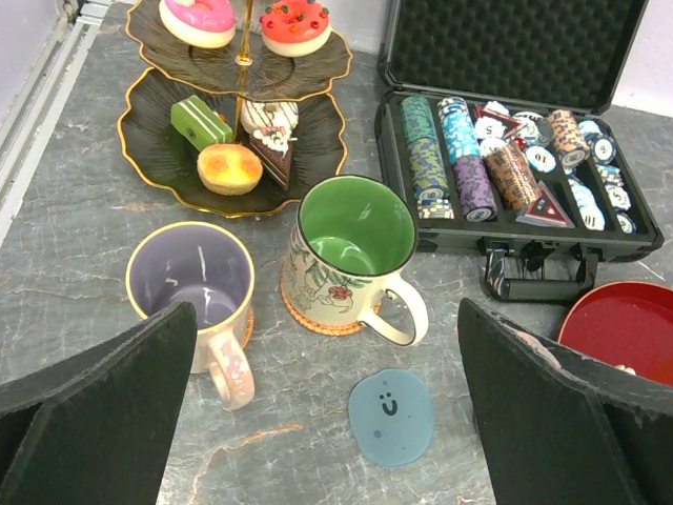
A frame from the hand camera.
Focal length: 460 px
What's the z-distance of the surface at (250, 190) from the camera?
I'd say 48.4 cm.
Okay, how far behind the surface at (394, 231) does the surface at (61, 61) sit?
The surface at (61, 61) is farther by 15.0 cm.
The surface at (521, 282) and the surface at (394, 231): distance?
I get 17.9 cm.
the surface at (414, 124) further than 100 cm from cam
no
What's the z-distance of the surface at (521, 282) from the camera?
Roughly 49.7 cm.
How far away does the surface at (256, 265) sit from the point where this was shot?
The depth is 46.2 cm.
What depth does the camera see the surface at (27, 294) at?
I'd say 39.9 cm.
